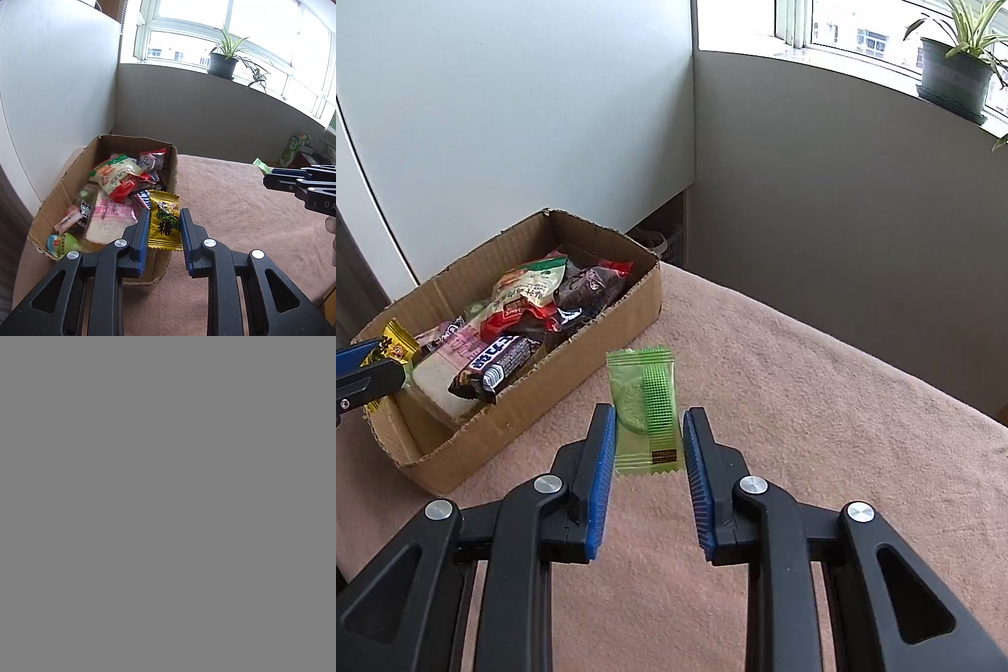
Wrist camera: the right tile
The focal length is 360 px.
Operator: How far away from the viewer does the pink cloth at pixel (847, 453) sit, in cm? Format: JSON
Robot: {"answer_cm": 23.8}
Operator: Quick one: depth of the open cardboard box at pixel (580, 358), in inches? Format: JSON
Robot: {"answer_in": 9.9}
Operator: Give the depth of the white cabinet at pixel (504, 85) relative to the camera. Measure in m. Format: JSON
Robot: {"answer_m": 0.307}
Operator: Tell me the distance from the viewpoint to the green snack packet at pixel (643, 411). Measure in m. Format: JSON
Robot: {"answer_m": 0.122}
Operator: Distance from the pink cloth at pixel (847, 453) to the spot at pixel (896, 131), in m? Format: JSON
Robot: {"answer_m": 0.556}
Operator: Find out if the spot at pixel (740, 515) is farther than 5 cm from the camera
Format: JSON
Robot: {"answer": true}
